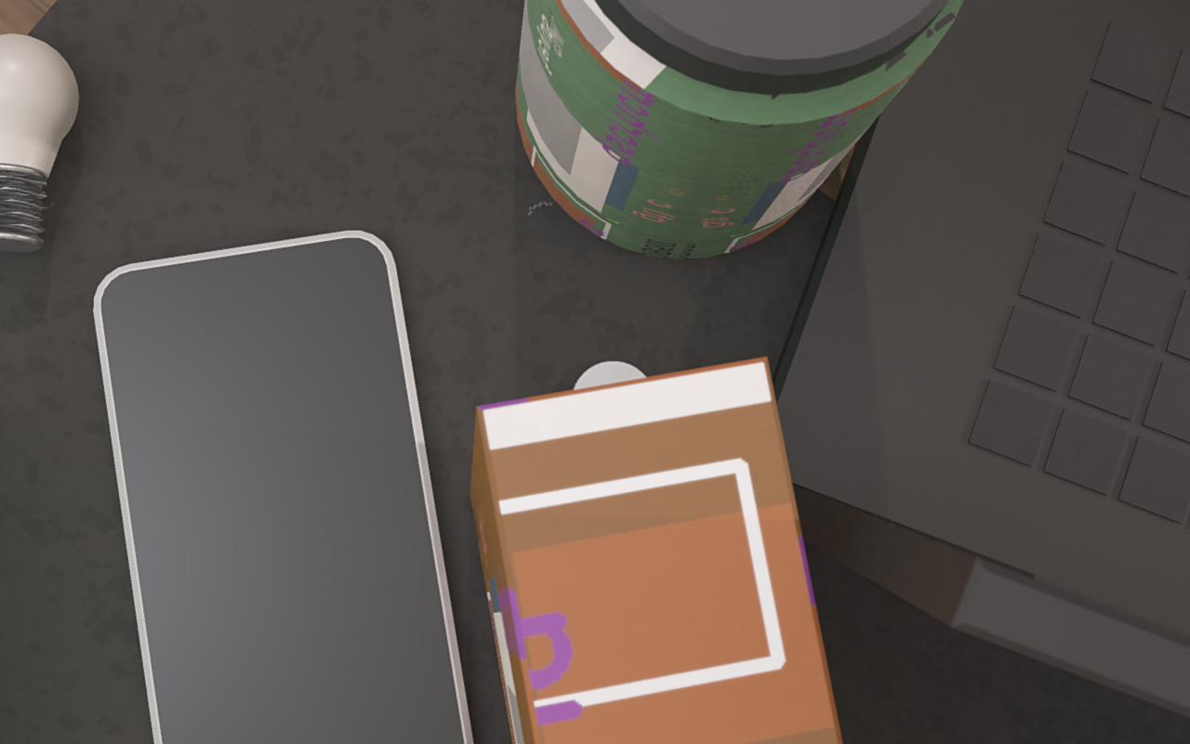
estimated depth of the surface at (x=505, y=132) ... 42.3cm
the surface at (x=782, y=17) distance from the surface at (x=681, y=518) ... 9.4cm
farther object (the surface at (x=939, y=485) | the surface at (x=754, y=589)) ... The surface at (x=939, y=485)
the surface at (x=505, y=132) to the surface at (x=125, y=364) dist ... 10.6cm
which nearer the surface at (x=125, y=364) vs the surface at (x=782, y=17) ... The surface at (x=782, y=17)
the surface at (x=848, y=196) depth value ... 41.6cm
